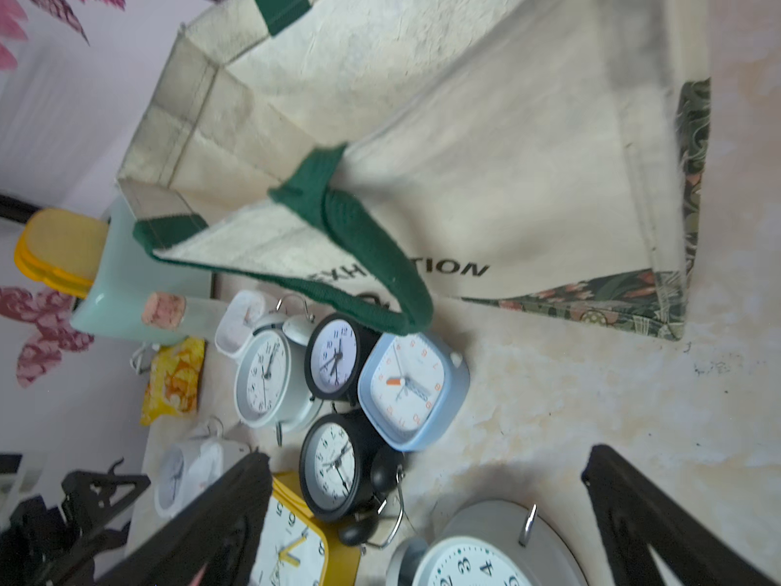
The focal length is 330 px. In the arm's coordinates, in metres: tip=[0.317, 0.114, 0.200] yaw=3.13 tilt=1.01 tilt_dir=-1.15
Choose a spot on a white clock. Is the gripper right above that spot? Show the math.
White clock: at (494, 548)
Going straight down, the gripper lands at: (575, 451)
Gap right in the image ≈ -0.046 m
Gap up in the image ≈ -0.051 m
Image right, in the arm's axes = (cos(yaw), sin(yaw)) = (cos(3.13), sin(3.13)) = (-1.000, 0.012)
Image up, in the arm's axes = (-sin(yaw), cos(yaw)) = (-0.012, -1.000)
Move = gap right × image right + gap up × image up = -0.046 × (-1.000, 0.012) + (-0.051) × (-0.012, -1.000) = (0.047, 0.050) m
New position = tip + move = (0.317, 0.114) + (0.047, 0.050) = (0.364, 0.164) m
Length of the move = √(0.047² + 0.050²) = 0.069 m
Lined up (within 0.02 m)? 0.069 ≥ 0.02, so no
